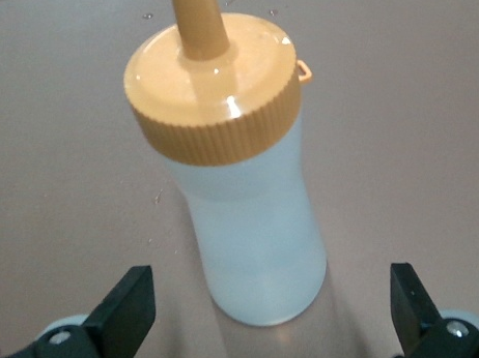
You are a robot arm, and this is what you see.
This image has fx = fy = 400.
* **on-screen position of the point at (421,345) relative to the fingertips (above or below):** below
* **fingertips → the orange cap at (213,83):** 90 mm
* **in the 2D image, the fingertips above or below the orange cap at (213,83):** below
